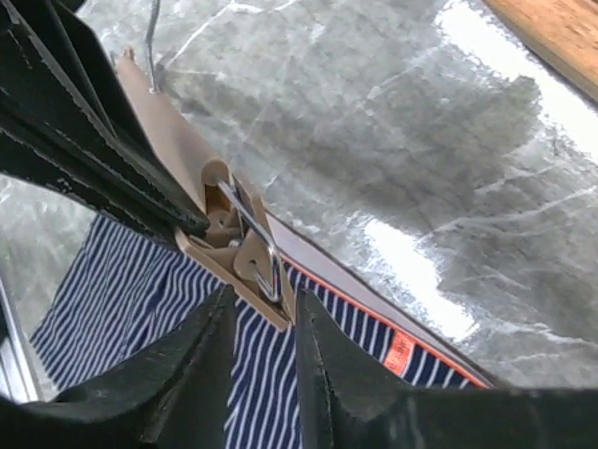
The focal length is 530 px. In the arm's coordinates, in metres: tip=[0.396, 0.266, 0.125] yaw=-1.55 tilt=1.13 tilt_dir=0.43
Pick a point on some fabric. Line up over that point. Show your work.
Fabric: at (128, 289)
Spot straight below the gripper: (432, 296)
Error right in the image ≈ -0.229 m
Error up in the image ≈ 0.003 m
Image right, in the arm's axes = (cos(yaw), sin(yaw)) = (cos(-1.55), sin(-1.55)) = (0.021, -1.000)
Image up, in the arm's axes = (-sin(yaw), cos(yaw)) = (1.000, 0.021)
Move = error right × image right + error up × image up = -0.229 × (0.021, -1.000) + 0.003 × (1.000, 0.021) = (-0.002, 0.229) m
Goal = tip + move = (0.396, 0.266) + (-0.002, 0.229) = (0.394, 0.495) m
Length of the move = √((-0.002)² + 0.229²) = 0.229 m
Lined up before moving (within 0.02 m)? 0.229 ≥ 0.02, so no
